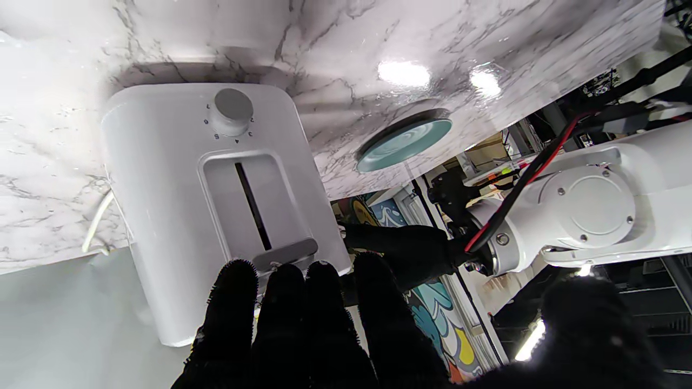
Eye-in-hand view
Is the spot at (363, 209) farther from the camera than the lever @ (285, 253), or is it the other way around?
spot at (363, 209)
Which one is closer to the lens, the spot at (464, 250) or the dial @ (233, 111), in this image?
dial @ (233, 111)
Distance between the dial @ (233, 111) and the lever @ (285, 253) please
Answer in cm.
9.3
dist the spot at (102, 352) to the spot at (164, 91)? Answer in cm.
76.2
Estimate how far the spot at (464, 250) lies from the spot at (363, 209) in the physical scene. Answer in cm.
98.5
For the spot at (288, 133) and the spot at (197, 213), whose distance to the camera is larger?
spot at (288, 133)
